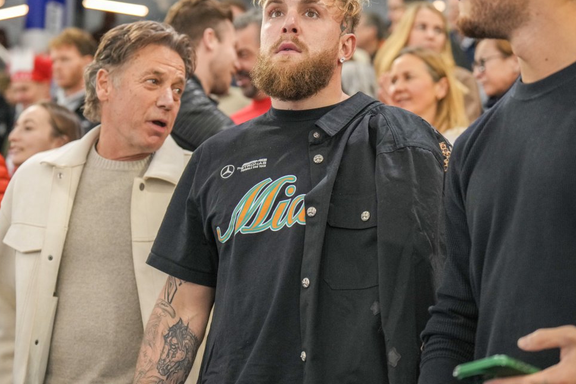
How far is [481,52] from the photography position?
504 centimetres

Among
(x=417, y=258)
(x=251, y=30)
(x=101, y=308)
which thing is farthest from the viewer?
(x=251, y=30)

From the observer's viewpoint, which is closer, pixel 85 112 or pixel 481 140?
pixel 481 140

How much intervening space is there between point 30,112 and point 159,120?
1666 mm

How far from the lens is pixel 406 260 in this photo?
2.59m

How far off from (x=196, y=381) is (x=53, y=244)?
0.86 metres

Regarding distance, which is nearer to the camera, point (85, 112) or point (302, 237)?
point (302, 237)

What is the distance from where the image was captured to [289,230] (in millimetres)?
2741

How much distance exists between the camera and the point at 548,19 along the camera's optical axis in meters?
2.18

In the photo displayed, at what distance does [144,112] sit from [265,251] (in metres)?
1.21

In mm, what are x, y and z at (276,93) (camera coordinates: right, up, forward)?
(-37, 318, 2976)

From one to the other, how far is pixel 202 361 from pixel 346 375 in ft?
2.00

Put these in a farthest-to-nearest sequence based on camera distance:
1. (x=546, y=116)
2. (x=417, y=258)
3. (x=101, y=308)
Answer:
(x=101, y=308), (x=417, y=258), (x=546, y=116)

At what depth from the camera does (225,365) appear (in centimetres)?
274

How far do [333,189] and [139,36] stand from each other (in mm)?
1464

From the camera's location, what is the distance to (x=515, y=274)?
2.10 m

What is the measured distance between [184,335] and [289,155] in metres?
0.70

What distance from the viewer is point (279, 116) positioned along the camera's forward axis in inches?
119

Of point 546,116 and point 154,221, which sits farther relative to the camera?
point 154,221

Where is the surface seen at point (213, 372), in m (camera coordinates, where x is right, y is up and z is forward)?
(-0.22, -0.54, 2.77)

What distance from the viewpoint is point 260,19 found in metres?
5.72

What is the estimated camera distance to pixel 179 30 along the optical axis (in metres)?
4.82

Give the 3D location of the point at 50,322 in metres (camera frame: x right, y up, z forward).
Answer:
(-0.91, -0.50, 3.52)
